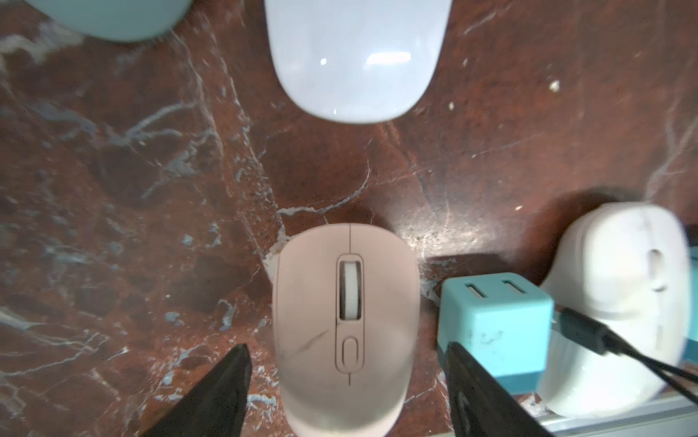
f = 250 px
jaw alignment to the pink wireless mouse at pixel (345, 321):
0.0 inches to the left / 0.7 inches up
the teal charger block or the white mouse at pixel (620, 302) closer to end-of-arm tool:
the teal charger block
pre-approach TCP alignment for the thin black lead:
3.8 inches to the right / 0.2 inches up
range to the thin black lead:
3.8 inches
